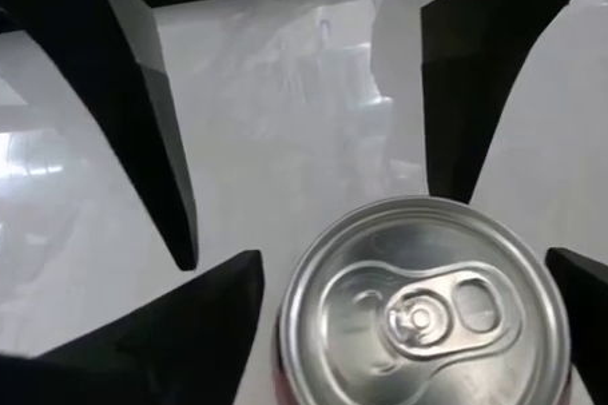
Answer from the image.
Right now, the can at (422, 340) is 2 centimeters from the gripper tips.
